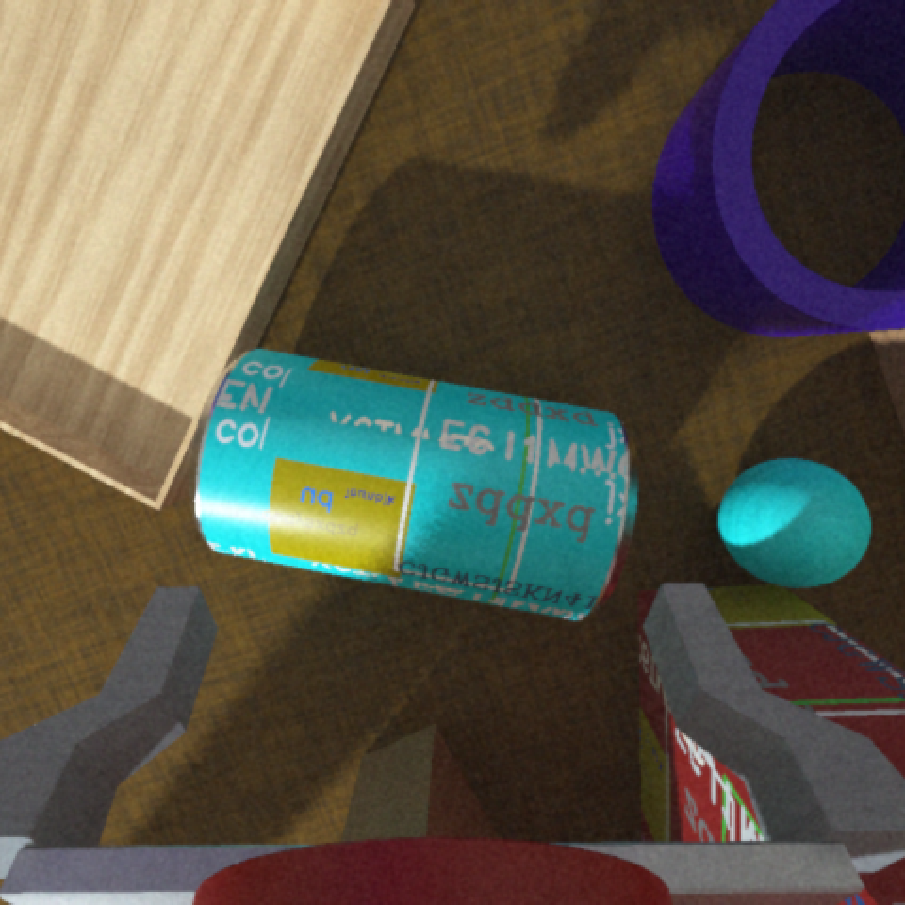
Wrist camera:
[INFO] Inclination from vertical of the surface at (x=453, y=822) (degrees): 0°
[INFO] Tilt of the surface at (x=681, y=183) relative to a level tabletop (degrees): 90°
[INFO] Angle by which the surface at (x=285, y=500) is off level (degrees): 7°
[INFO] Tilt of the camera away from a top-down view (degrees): 9°
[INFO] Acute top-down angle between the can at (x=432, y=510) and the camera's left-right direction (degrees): 10°
